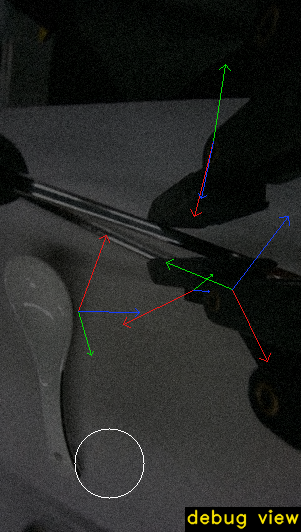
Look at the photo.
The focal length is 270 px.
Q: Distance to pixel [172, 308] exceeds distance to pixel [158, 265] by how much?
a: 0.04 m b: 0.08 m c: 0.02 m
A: a: 0.04 m
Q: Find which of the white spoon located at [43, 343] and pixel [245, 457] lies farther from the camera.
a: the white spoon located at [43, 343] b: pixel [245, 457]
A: a: the white spoon located at [43, 343]
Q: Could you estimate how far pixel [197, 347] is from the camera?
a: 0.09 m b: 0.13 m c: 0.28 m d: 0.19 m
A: b: 0.13 m
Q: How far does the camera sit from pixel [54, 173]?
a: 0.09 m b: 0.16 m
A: b: 0.16 m
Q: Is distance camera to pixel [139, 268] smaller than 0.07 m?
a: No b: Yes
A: a: No
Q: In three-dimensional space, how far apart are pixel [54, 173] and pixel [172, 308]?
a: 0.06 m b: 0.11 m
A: b: 0.11 m
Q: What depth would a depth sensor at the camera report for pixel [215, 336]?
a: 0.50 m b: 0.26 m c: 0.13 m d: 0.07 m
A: c: 0.13 m
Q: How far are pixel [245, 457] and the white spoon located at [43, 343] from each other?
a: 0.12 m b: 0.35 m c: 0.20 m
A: a: 0.12 m
